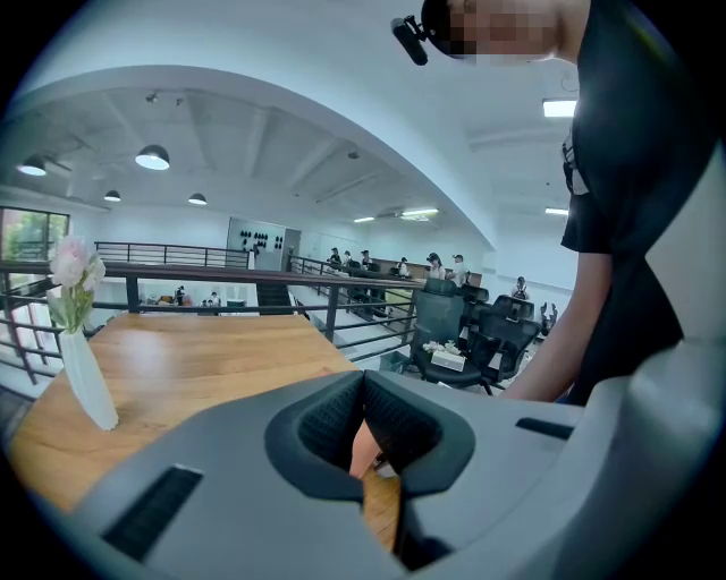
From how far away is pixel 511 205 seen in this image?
391.1 cm

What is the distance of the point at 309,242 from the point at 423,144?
18.143ft

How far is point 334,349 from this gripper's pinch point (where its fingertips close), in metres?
0.69

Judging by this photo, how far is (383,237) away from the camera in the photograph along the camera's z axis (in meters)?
6.73

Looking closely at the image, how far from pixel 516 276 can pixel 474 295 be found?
4125mm

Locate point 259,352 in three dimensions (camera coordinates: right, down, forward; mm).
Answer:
(-401, 245, 579)

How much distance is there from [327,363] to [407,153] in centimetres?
208.1

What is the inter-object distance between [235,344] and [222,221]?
723.6 centimetres

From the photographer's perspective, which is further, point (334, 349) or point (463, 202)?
point (463, 202)

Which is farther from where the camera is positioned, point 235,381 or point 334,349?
point 334,349

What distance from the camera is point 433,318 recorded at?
1772 mm

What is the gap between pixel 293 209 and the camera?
615.8 centimetres

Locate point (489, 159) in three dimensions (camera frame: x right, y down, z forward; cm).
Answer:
(267.1, -277.8, 261.6)

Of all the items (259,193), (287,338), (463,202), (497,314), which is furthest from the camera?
(259,193)

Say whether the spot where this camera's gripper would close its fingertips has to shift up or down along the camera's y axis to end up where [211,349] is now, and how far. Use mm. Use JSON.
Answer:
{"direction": "down", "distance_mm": 171}

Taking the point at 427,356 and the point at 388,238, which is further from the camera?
the point at 388,238

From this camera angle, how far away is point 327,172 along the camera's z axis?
15.619ft

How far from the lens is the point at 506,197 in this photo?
3.69m

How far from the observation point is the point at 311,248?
21.098 ft

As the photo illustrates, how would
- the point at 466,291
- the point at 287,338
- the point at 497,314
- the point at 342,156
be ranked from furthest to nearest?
the point at 342,156 > the point at 466,291 > the point at 497,314 > the point at 287,338

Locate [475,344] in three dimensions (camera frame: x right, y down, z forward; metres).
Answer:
(1.172, 0.581, 1.559)

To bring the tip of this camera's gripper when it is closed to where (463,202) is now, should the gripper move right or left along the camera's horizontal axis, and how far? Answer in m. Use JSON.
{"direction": "right", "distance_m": 1.730}

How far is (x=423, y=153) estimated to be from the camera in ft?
5.64

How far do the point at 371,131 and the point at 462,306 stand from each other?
201.3 cm

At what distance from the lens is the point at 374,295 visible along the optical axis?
12.343ft

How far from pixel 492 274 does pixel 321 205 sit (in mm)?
6753

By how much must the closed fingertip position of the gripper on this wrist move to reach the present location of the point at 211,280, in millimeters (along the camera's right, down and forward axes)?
(-841, -104, 648)
